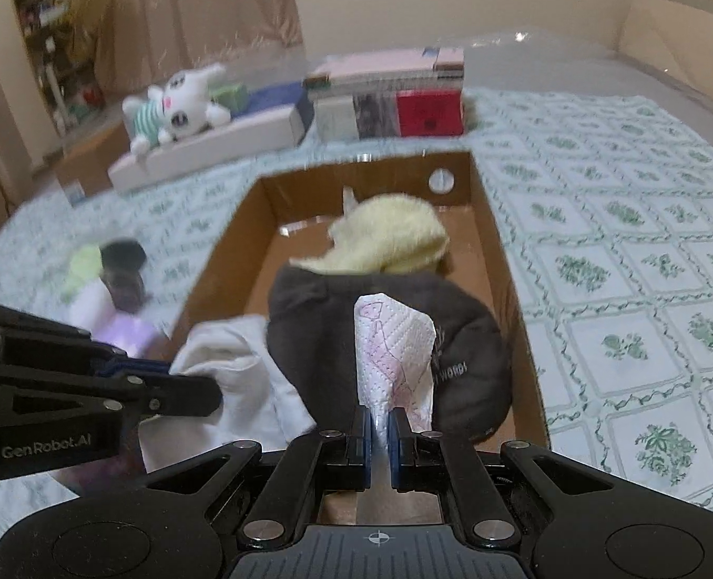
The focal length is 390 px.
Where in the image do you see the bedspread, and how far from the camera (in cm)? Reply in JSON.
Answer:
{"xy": [642, 275], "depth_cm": 29.3}

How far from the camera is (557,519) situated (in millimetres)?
51

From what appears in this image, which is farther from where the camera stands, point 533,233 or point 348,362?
point 533,233

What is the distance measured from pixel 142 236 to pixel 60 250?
0.717 ft

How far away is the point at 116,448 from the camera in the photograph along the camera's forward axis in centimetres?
10.8

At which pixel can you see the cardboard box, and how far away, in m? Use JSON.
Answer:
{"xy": [506, 275], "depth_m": 0.232}

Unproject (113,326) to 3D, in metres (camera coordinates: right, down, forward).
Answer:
(-0.182, 0.024, 0.253)

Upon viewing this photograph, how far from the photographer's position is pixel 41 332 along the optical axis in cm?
14.1

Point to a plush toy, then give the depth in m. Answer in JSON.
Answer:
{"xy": [180, 106], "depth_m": 0.541}

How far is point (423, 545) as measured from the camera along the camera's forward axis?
5.0cm

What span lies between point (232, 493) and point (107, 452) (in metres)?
0.071

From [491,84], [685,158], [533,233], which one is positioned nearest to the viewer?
[533,233]

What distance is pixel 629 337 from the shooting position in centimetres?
24.9

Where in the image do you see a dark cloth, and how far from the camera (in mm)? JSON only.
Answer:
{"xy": [458, 338], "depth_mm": 232}

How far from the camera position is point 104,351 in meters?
0.163

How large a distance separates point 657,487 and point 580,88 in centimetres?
85.9

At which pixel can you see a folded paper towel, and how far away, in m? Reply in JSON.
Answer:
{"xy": [395, 353], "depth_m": 0.151}

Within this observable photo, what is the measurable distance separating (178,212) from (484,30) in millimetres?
1265

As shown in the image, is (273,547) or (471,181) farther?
(471,181)

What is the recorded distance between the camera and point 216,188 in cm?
53.5

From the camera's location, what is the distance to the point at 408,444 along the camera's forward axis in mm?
96

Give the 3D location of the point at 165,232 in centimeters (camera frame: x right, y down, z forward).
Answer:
(-25.4, -8.0, 48.0)
